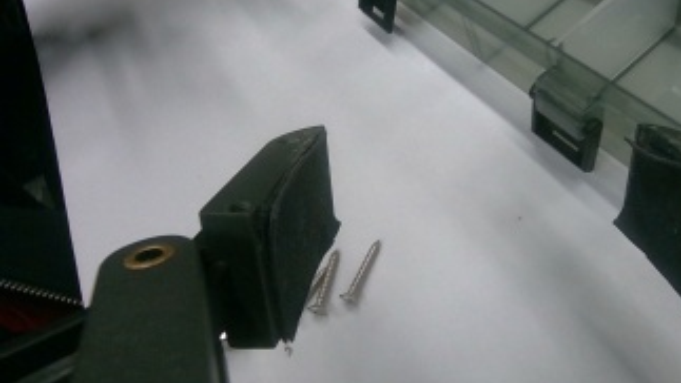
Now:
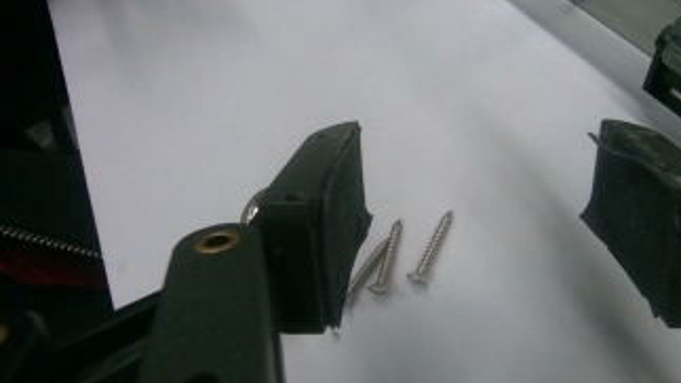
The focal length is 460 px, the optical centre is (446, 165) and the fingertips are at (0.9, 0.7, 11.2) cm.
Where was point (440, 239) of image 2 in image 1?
[370, 264]
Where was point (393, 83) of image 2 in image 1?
[336, 133]
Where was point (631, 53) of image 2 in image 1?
[526, 102]
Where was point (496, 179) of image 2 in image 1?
[417, 211]
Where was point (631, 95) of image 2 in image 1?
[526, 137]
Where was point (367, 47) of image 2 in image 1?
[317, 103]
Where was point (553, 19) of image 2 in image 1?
[467, 76]
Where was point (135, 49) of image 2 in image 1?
[132, 115]
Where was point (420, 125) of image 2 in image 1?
[357, 168]
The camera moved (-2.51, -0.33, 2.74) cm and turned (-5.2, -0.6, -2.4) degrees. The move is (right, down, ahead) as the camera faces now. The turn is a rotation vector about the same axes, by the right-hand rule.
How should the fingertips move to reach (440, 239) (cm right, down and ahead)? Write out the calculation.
In image 1: (370, 264)
Lens distortion: small
Corrected for the turn = (370, 264) rotated by (5.2, 0.6, 2.4) degrees = (373, 218)
Shift in x = 373 − 440 = -67 px
Pixels from centre = 373 − 446 = -73 px
Depth = (focal length × move right − pixels from centre × move ahead) / shift = (460 × (-2.51) − (-73) × 2.74) / (-67) = (-1154.6 − (-200.02)) / (-67) = -954.58 / (-67) = 14.2 cm
Right of the camera = (x − centre x) × depth / focal length = (440 − 446) × 14.2 / 460 = -0.2 cm
Down from the camera = (y − centre y) × depth / focal length = (239 − 165) × 14.2 / 460 = 2.3 cm
Offset = (right, down, depth) − fingertips = (-0.2, 2.3, 14.2) − (0.9, 0.7, 11.2) = (-1.1, 1.6, 3.0) cm
Would closing now pinch that exact spot? no
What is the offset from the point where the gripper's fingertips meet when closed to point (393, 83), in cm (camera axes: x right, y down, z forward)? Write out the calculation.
In image 1: (336, 133)
Lens distortion: small
Corrected for the turn = (336, 133) rotated by (5.2, 0.6, 2.4) degrees = (342, 86)
Shift in x = 342 − 393 = -51 px
Pixels from centre = 342 − 446 = -104 px
Depth = (focal length × move right − pixels from centre × move ahead) / shift = (460 × (-2.51) − (-104) × 2.74) / (-51) = (-1154.6 − (-284.96)) / (-51) = -869.64 / (-51) = 17.1 cm
Right of the camera = (x − centre x) × depth / focal length = (393 − 446) × 17.1 / 460 = -2.0 cm
Down from the camera = (y − centre y) × depth / focal length = (83 − 165) × 17.1 / 460 = -3.0 cm
Offset = (right, down, depth) − fingertips = (-2.0, -3.0, 17.1) − (0.9, 0.7, 11.2) = (-2.9, -3.7, 5.9) cm
Would closing now pinch that exact spot? no
